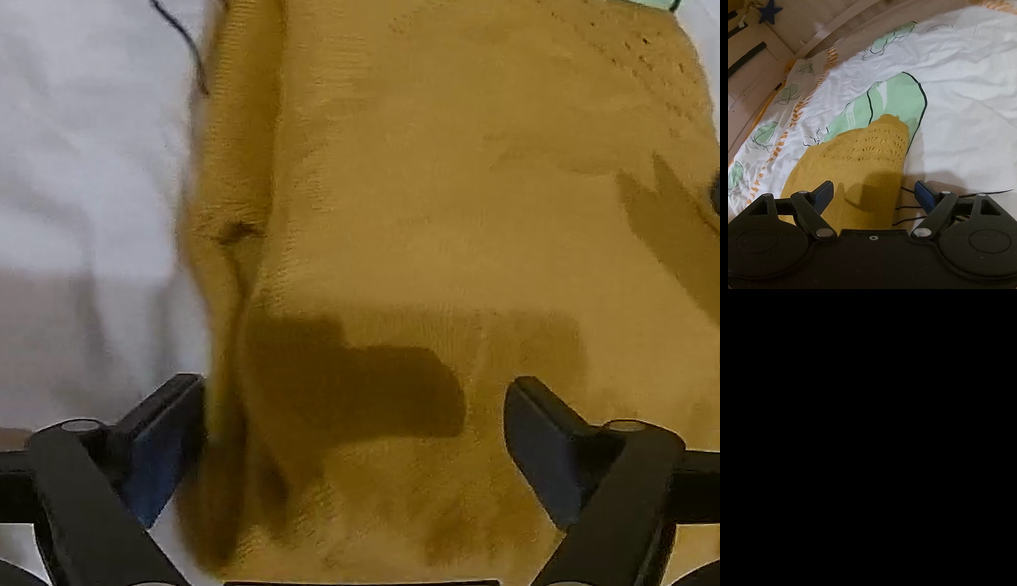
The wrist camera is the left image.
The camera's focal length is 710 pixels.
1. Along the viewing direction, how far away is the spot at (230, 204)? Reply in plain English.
Estimated at 0.155 meters.
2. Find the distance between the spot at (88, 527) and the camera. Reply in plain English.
Roughly 0.075 meters.
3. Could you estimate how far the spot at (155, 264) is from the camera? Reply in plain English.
0.146 meters from the camera.
